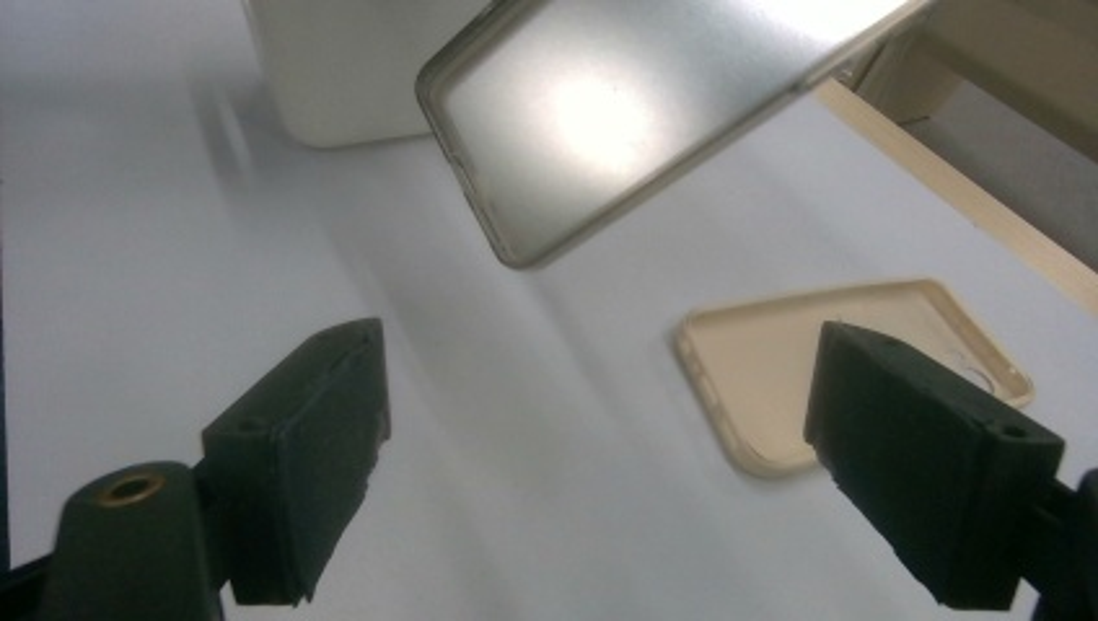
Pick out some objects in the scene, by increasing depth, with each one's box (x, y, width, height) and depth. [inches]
1. beige plastic tray: [676, 279, 357, 197], 10.2 in
2. white plastic container: [243, 0, 246, 147], 10.4 in

